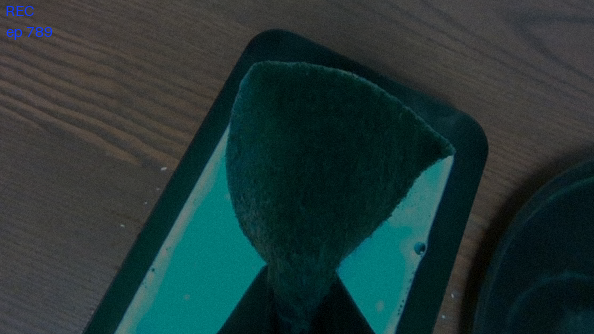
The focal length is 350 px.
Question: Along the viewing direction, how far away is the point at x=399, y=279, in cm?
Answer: 25.0 cm

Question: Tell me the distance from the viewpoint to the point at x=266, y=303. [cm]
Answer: 7.2 cm

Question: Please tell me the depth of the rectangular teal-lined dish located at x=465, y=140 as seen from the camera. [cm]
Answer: 25.1 cm

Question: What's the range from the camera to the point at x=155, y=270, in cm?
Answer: 23.4 cm

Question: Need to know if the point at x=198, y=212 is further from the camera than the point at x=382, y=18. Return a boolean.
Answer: false

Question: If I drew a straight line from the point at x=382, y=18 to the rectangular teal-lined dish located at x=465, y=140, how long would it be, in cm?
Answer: 13.3 cm

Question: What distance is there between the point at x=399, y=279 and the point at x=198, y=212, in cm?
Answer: 15.2 cm

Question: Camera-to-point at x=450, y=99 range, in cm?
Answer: 29.4 cm

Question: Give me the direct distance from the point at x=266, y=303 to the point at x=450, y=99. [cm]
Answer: 27.5 cm

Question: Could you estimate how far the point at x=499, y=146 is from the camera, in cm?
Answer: 28.9 cm

